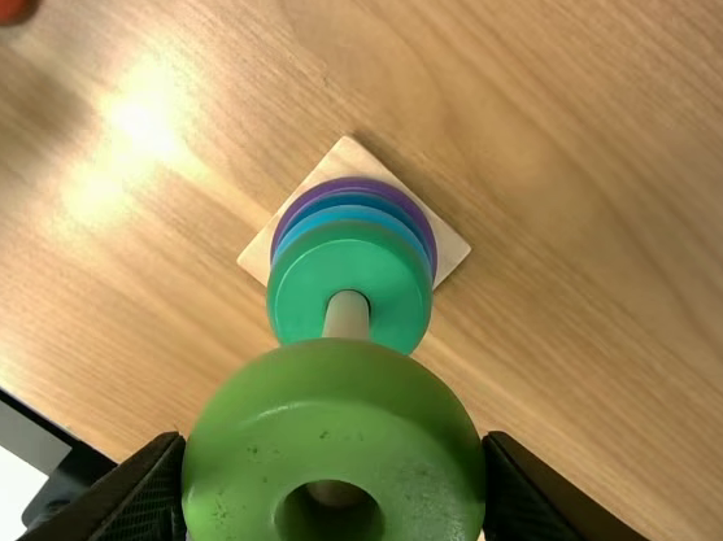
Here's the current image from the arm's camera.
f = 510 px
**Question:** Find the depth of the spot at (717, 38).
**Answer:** About 9.6 in from the camera.

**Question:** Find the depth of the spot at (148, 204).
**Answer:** About 10.2 in from the camera.

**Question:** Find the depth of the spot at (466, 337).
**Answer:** About 11.2 in from the camera.

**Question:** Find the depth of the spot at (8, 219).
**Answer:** About 10.3 in from the camera.

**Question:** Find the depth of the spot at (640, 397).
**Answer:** About 11.7 in from the camera.

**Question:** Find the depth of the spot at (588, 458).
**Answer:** About 12.1 in from the camera.

